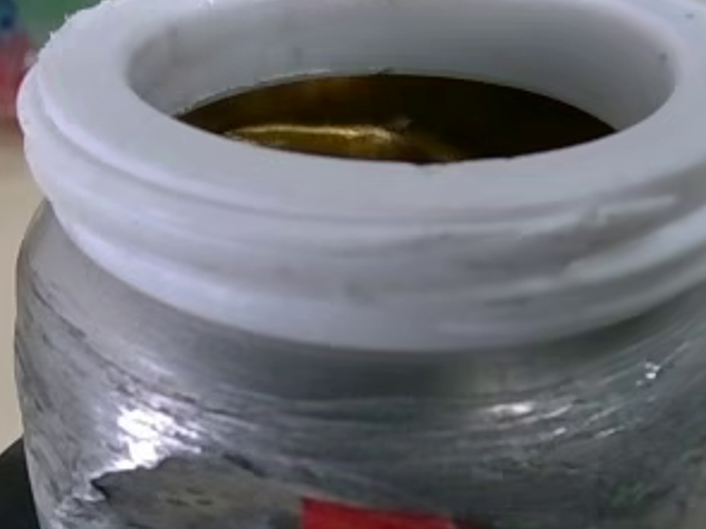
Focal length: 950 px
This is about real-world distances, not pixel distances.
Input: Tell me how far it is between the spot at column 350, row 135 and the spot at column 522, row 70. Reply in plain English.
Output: The Euclidean distance from the spot at column 350, row 135 to the spot at column 522, row 70 measures 1.3 centimetres.
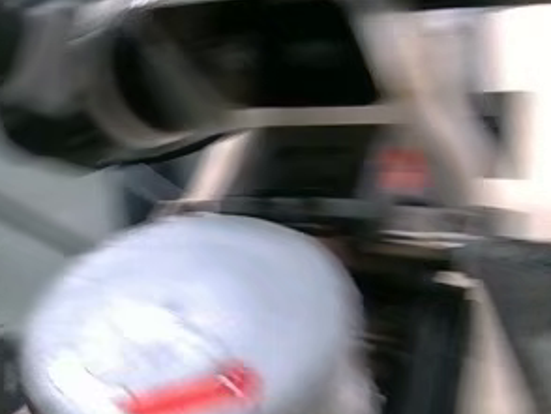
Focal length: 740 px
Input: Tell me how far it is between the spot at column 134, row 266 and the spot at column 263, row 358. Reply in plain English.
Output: The Euclidean distance from the spot at column 134, row 266 to the spot at column 263, row 358 measures 2.7 centimetres.
